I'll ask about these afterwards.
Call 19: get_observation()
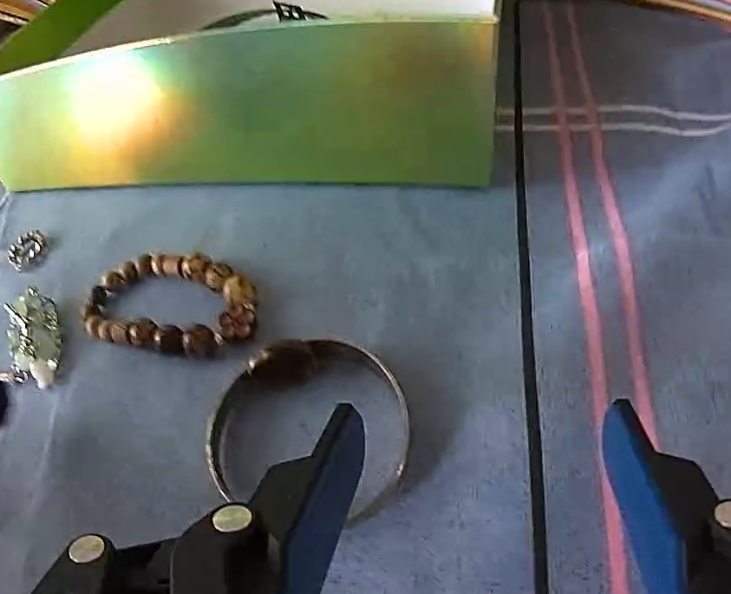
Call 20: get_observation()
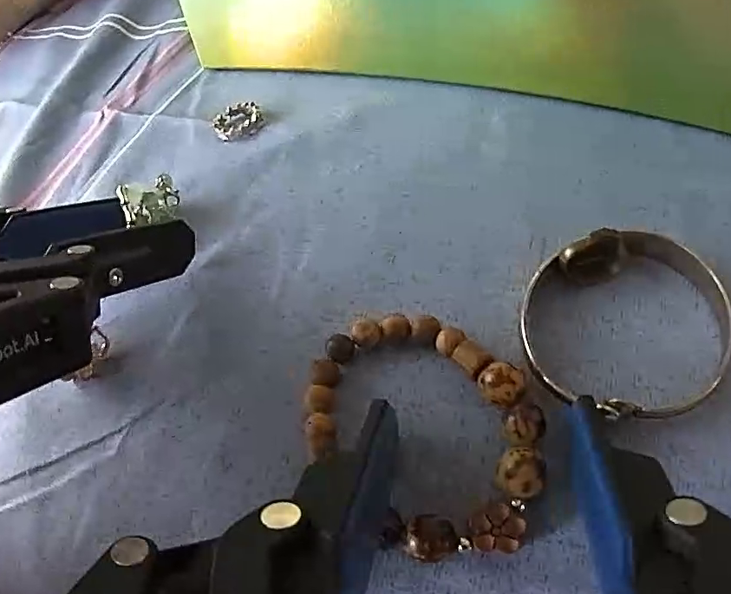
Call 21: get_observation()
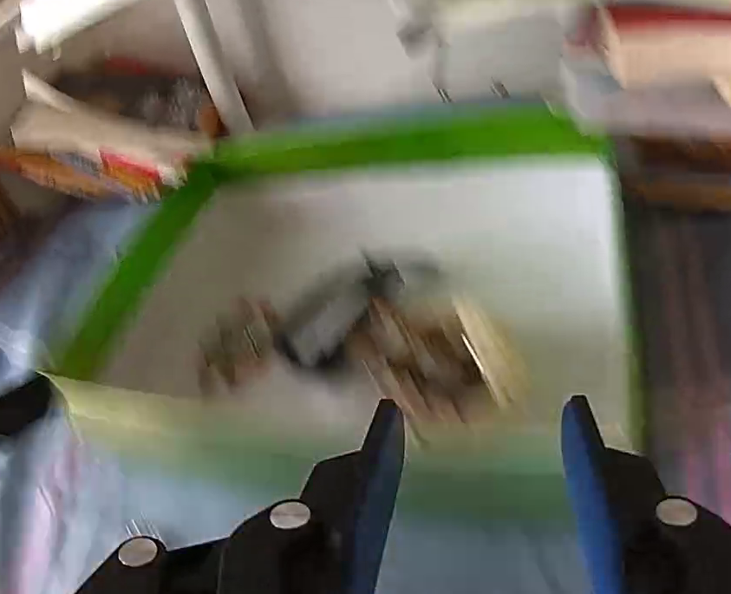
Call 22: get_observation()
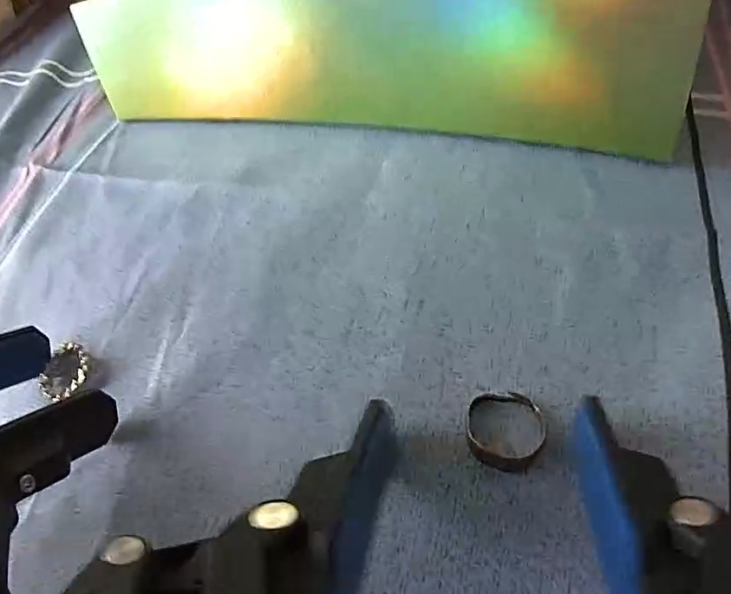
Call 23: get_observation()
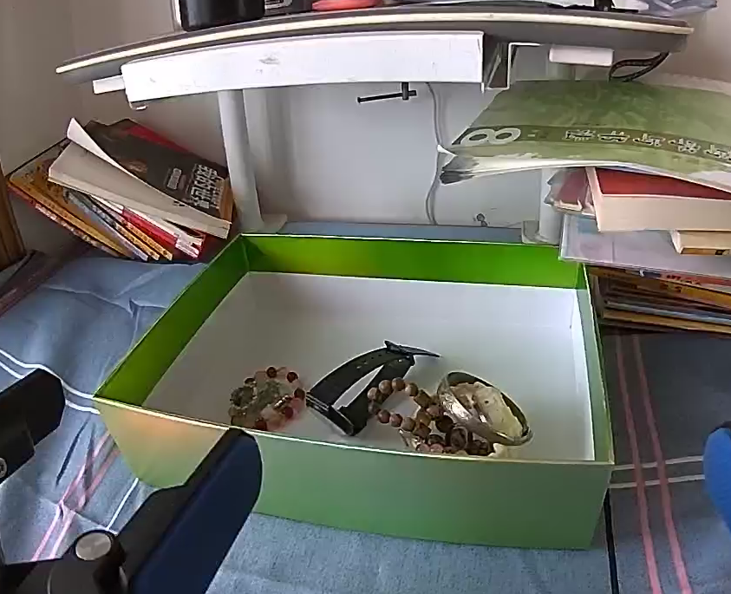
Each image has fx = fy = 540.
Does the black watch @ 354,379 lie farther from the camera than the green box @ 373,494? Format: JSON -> {"answer": true}
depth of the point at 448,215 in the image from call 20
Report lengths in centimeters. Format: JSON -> {"answer_cm": 17.2}
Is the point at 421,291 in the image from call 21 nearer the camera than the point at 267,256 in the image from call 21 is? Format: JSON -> {"answer": true}
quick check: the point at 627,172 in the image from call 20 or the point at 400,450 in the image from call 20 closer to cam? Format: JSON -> {"answer": "point at 400,450 in the image from call 20"}
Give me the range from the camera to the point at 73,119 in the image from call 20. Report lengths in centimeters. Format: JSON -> {"answer_cm": 27.5}
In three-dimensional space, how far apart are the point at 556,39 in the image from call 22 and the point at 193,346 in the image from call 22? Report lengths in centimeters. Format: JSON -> {"answer_cm": 15.1}
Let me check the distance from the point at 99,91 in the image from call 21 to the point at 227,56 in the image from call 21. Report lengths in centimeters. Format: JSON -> {"answer_cm": 15.0}
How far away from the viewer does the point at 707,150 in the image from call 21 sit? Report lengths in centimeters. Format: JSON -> {"answer_cm": 26.0}
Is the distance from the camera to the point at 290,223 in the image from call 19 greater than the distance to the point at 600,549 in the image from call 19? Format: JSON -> {"answer": true}
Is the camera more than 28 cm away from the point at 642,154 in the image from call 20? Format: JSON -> {"answer": false}
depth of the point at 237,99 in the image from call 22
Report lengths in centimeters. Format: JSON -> {"answer_cm": 22.2}
